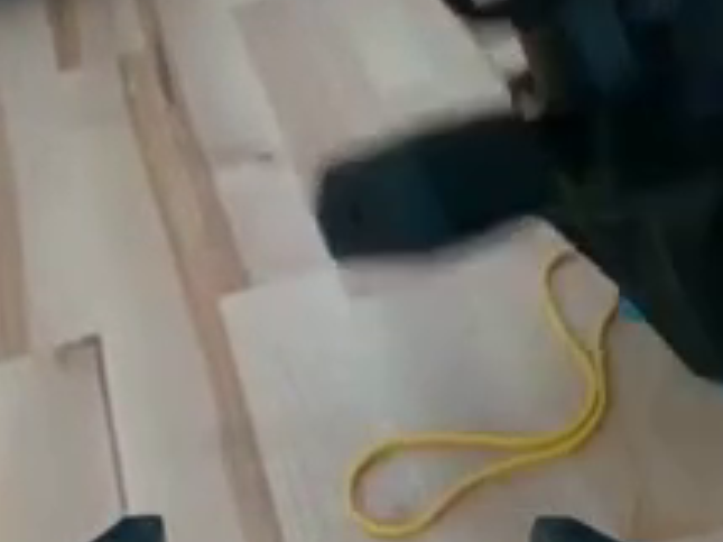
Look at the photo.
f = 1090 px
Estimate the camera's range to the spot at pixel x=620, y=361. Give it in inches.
13.6 in
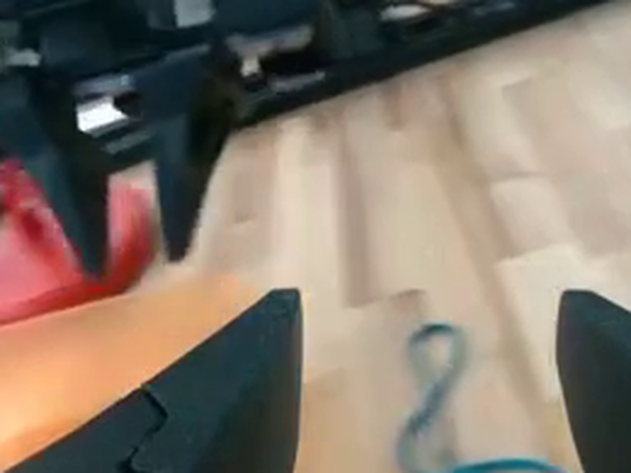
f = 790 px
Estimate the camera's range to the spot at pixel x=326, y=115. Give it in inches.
25.3 in
